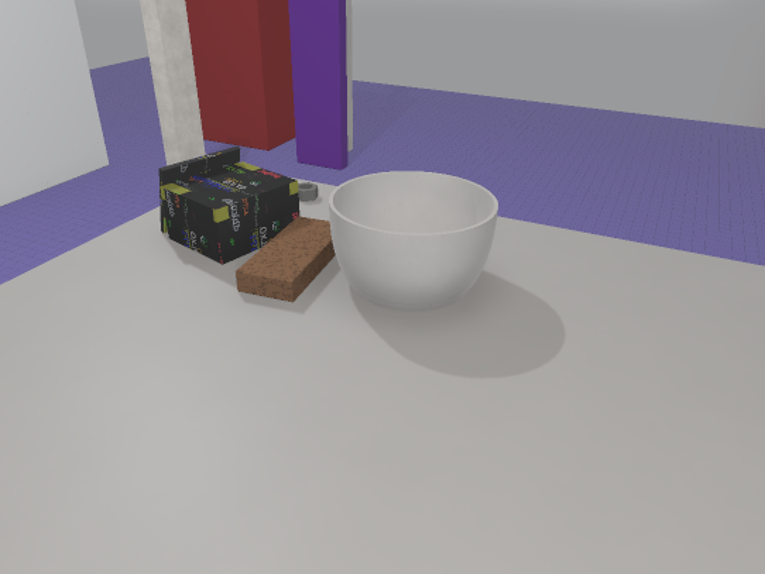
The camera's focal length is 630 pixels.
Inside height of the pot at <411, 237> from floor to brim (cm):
7.3 cm
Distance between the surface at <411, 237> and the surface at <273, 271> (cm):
13.5 cm
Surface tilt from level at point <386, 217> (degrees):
78 deg
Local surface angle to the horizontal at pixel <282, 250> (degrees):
0 deg
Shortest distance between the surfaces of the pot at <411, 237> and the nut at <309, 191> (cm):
14.7 cm
